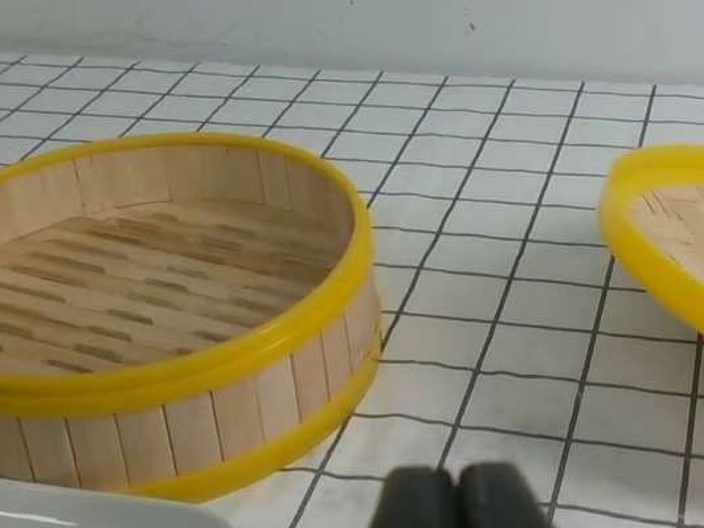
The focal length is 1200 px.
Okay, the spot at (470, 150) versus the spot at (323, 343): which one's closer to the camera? The spot at (323, 343).
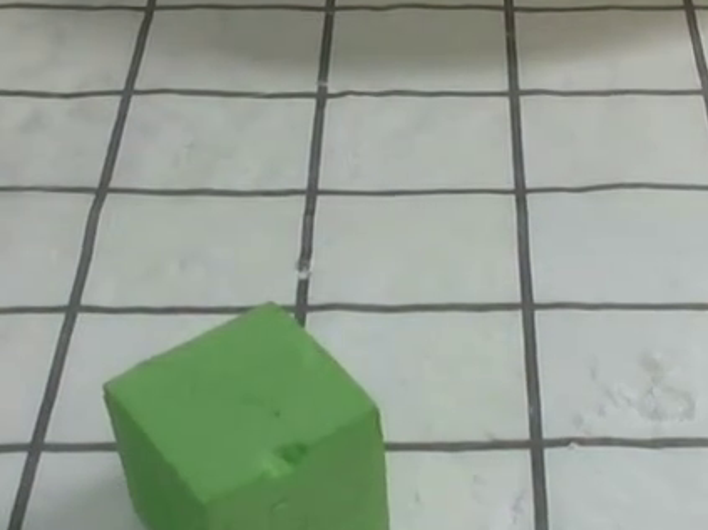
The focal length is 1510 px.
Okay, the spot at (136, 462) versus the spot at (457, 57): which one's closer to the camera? The spot at (136, 462).
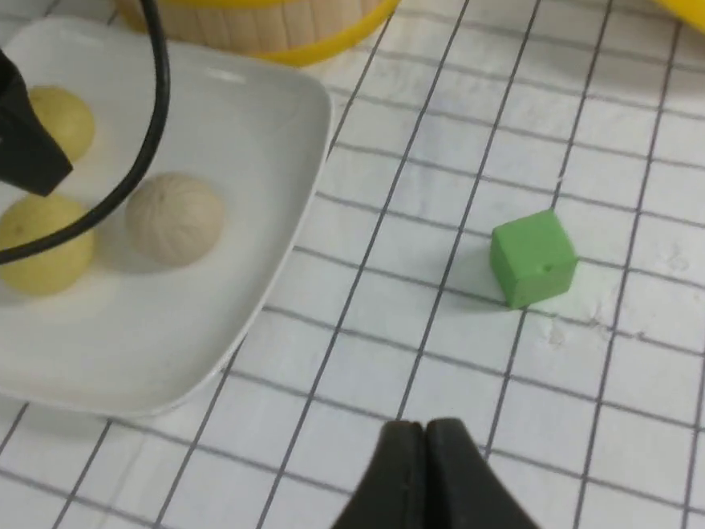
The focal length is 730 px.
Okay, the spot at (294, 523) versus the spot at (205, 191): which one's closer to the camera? The spot at (294, 523).
